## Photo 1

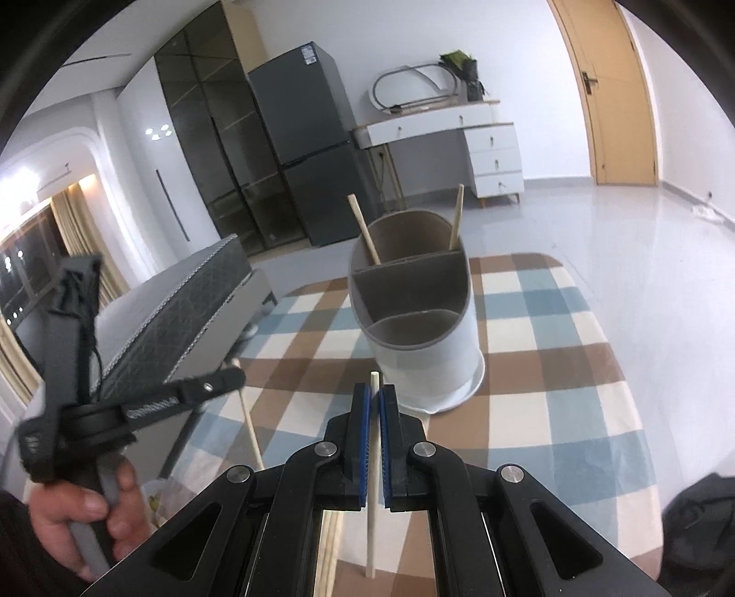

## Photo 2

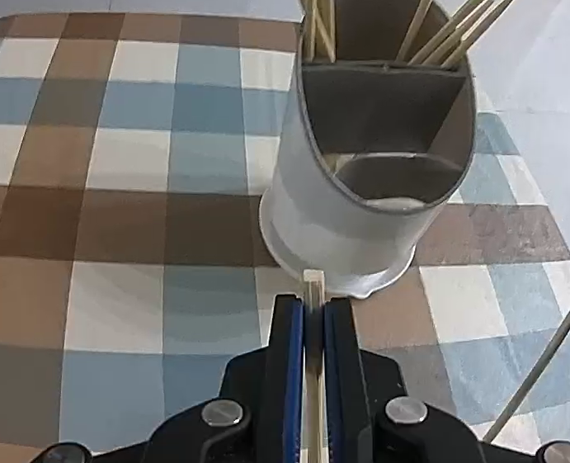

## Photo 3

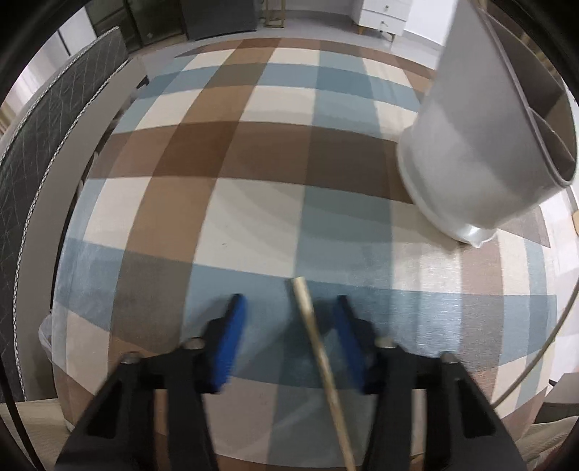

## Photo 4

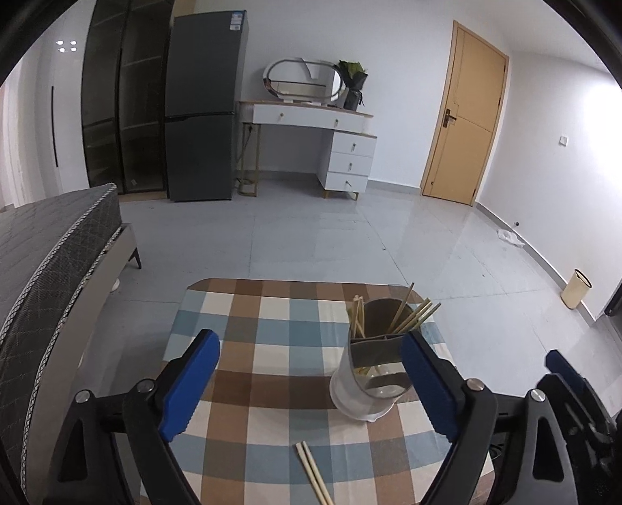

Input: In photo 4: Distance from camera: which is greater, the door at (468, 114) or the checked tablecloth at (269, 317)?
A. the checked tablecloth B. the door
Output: B
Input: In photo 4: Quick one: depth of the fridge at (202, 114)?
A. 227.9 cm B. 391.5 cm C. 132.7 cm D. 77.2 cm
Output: C
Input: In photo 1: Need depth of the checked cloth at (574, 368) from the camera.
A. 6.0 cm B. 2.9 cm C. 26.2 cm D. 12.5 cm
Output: C
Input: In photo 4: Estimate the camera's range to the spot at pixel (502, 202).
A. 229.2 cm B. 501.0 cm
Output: A
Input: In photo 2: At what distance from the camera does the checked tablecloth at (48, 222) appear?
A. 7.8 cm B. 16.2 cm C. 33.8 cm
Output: C
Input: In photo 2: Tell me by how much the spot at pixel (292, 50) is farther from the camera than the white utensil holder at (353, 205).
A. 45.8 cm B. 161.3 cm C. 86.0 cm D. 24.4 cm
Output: D
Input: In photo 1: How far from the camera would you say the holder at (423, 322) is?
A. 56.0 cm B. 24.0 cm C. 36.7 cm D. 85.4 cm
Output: B
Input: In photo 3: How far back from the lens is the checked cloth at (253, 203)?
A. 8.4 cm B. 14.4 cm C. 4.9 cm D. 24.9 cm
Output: B
